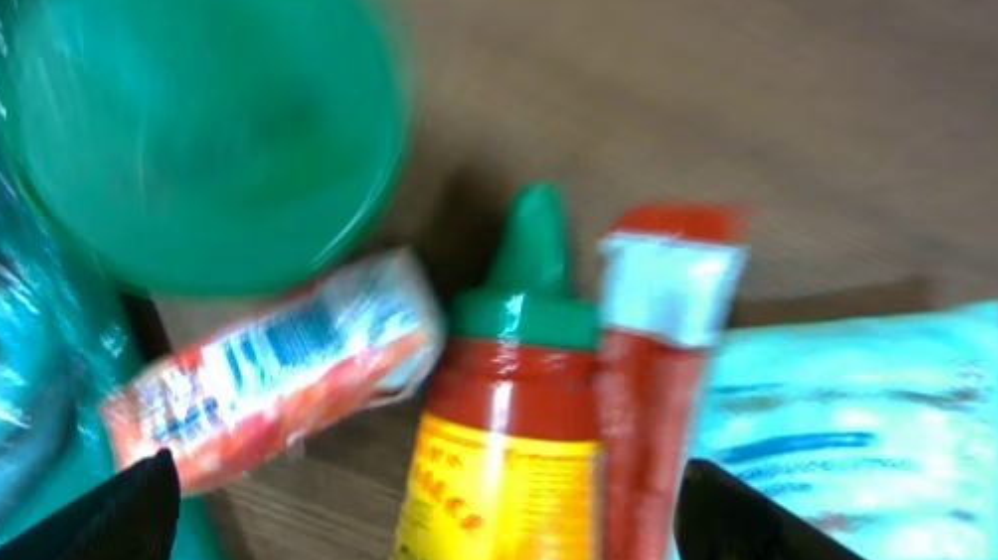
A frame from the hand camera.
The packet at pixel x=329, y=356 lies to the gripper's left.
